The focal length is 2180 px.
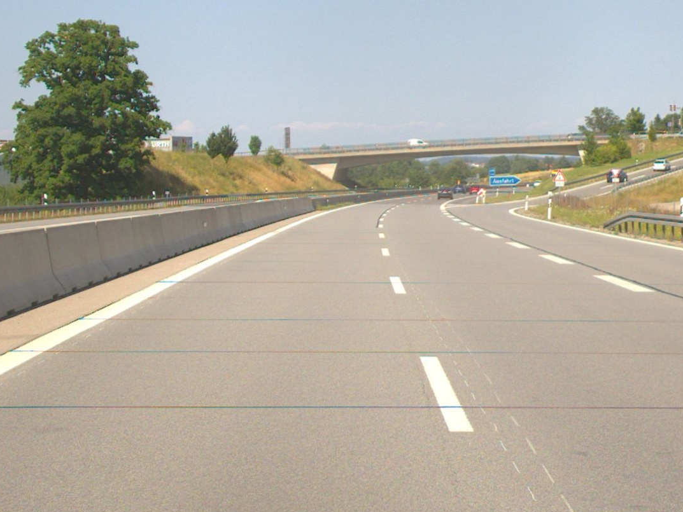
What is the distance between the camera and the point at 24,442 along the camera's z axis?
13011 millimetres

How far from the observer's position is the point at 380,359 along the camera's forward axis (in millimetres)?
18970

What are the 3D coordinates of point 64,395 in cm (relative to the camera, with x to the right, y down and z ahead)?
(-199, 100, 1576)

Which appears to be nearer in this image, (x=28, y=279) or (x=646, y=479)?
(x=646, y=479)

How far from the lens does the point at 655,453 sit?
41.0 feet

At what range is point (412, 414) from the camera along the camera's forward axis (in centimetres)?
1453

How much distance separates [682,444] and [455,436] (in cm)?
139

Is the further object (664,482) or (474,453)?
(474,453)

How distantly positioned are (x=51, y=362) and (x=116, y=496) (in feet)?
25.9

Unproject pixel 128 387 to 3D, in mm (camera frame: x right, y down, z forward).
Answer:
(-1594, 980, 16409)

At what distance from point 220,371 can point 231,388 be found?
148 centimetres

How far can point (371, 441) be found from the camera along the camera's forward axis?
43.1 ft

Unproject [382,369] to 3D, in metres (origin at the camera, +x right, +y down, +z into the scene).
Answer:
(0.35, 0.93, 18.15)

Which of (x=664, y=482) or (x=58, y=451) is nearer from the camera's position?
(x=664, y=482)

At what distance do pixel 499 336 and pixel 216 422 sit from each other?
8447 millimetres

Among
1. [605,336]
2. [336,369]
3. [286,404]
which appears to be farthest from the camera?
[605,336]

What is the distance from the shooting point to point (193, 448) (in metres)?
12.7

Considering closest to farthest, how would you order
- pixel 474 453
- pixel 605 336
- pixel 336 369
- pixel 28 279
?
pixel 474 453
pixel 336 369
pixel 605 336
pixel 28 279

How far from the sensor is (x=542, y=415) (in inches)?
572

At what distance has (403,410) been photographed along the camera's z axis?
14815 millimetres

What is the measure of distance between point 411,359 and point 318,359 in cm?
81

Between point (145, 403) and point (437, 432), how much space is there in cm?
259

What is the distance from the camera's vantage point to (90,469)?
11799 mm
